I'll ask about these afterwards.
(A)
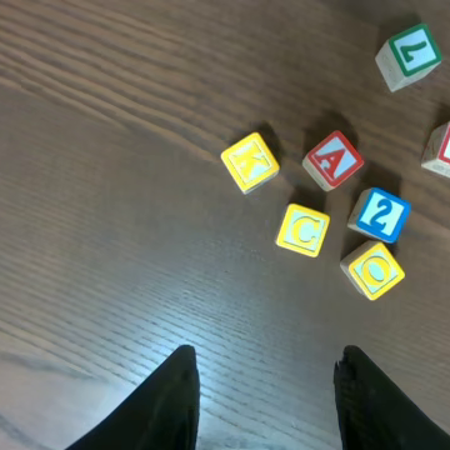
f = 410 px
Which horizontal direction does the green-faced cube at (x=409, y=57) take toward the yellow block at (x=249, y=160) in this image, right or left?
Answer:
Left.
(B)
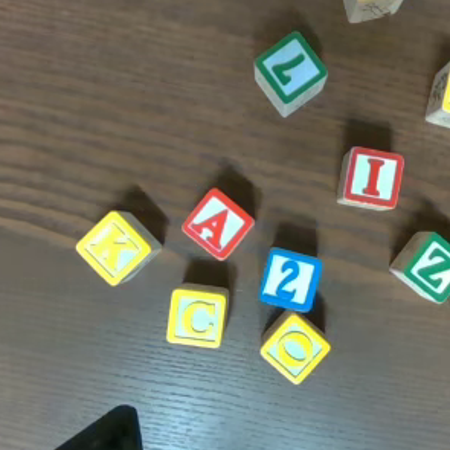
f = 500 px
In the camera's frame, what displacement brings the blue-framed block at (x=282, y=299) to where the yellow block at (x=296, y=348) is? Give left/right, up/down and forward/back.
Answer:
Right 0 in, then down 1 in, then forward 0 in.
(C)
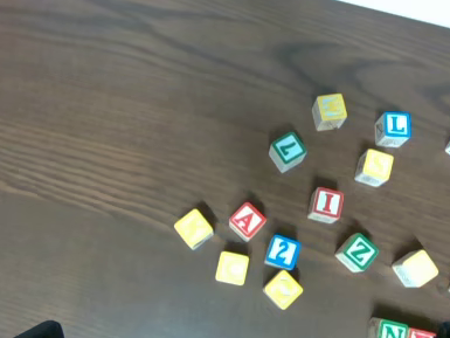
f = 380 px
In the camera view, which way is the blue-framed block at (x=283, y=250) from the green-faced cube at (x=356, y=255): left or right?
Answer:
Left.
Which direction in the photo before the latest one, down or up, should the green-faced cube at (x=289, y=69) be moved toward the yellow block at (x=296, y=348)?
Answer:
Down.
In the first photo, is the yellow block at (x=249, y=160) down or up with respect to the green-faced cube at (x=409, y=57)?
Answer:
Down.
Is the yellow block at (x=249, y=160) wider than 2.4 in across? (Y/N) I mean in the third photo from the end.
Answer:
N.
